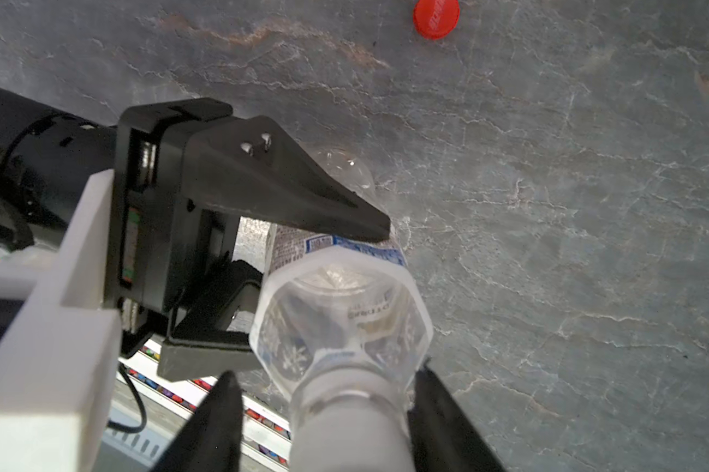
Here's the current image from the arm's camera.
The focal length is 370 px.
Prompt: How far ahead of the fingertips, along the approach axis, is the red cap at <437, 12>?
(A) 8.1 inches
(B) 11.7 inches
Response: A

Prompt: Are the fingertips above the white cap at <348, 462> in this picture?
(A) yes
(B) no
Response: A

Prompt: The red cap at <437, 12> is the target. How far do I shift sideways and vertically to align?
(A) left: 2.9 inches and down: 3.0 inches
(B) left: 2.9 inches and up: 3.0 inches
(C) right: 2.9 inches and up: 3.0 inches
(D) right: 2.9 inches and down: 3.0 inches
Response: C

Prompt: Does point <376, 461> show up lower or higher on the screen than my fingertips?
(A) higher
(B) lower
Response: B

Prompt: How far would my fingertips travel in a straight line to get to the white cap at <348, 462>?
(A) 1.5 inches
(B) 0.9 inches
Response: B

